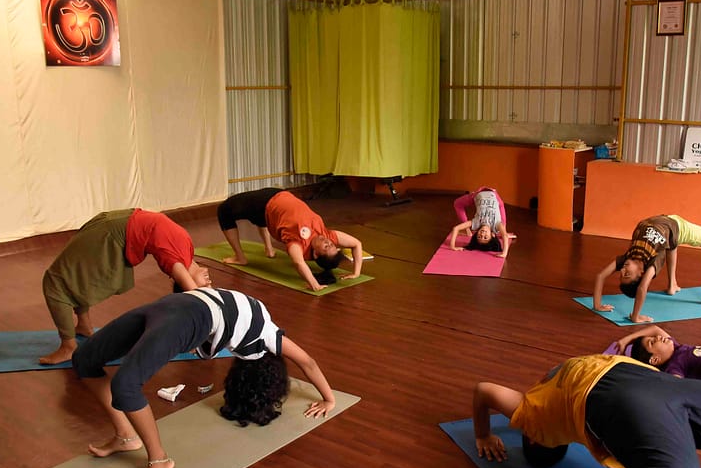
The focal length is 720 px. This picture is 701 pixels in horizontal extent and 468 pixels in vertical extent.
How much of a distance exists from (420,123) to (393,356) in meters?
5.88

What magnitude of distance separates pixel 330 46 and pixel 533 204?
3.50 m

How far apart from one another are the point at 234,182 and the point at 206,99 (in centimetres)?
127

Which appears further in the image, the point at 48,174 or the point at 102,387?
the point at 48,174

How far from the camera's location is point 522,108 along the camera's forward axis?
996 cm

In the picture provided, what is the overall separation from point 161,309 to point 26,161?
17.1 ft

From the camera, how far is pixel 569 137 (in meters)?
9.51

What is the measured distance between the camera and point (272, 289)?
630cm

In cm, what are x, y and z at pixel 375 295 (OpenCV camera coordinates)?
(21, 52, 608)

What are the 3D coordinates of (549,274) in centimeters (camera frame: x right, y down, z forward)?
(186, 38, 665)

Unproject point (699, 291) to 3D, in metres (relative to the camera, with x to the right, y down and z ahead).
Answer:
(2.96, 0.49, 6.00)

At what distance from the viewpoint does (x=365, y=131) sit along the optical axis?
9.72 meters

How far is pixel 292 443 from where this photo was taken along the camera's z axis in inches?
143

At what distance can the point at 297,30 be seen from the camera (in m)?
10.4

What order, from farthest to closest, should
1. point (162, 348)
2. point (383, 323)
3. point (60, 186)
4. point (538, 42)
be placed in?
point (538, 42), point (60, 186), point (383, 323), point (162, 348)

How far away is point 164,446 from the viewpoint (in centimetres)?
358

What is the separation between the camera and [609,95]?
29.6 feet

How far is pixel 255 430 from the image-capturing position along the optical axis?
375 centimetres

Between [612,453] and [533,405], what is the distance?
399mm

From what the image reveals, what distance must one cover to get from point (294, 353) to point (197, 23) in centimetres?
665

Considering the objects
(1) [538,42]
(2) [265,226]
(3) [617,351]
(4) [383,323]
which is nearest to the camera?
(3) [617,351]

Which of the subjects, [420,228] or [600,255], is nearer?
[600,255]

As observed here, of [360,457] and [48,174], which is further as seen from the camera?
[48,174]
